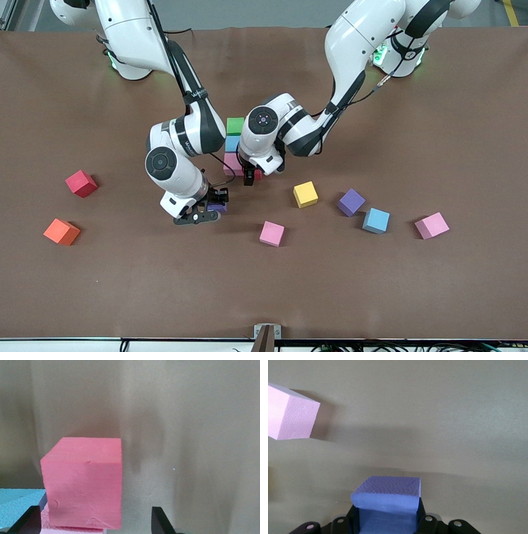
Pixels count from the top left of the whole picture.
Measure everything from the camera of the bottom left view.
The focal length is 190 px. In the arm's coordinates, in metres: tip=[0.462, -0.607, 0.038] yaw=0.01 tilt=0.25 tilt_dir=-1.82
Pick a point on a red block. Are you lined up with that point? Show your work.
Red block: pixel (82, 480)
Going straight down, the gripper lands at: (96, 517)
Offset right in the picture ≈ -0.006 m
Offset up in the picture ≈ 0.046 m
Picture right, in the arm's axes = (cos(yaw), sin(yaw)) = (cos(0.01), sin(0.01)) = (1.000, 0.010)
Picture up, in the arm's axes = (-sin(yaw), cos(yaw)) = (-0.010, 1.000)
Move = offset right × picture right + offset up × picture up = -0.006 × (1.000, 0.010) + 0.046 × (-0.010, 1.000) = (-0.006, 0.046) m
Target = tip + move = (0.462, -0.607) + (-0.006, 0.046) = (0.456, -0.561) m
Distance to move = √((-0.006)² + 0.046²) = 0.046 m
Lined up (within 0.02 m)? 0.046 ≥ 0.02, so no
